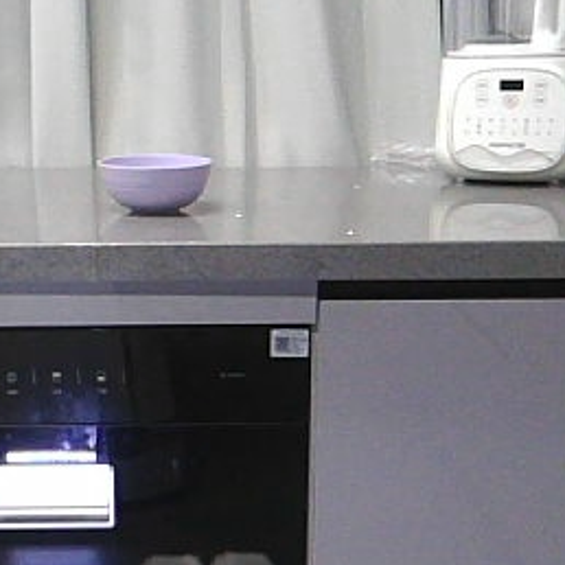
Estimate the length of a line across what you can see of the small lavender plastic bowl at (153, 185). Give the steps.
Actual size ≈ 11.5 cm
Endpoints: (106, 185), (206, 185)
Size in pixels = 206 − 106 = 100 px
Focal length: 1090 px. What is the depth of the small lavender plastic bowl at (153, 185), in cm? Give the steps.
Depth = focal length × actual size / size in pixels = 1090 × 11.5 / 100 = 125.3 cm
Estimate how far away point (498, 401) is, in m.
1.157
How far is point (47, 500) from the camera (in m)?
1.191
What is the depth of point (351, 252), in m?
1.092
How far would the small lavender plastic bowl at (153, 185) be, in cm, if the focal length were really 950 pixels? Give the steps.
Depth = focal length × actual size / size in pixels = 950 × 11.5 / 100 = 109.2 cm
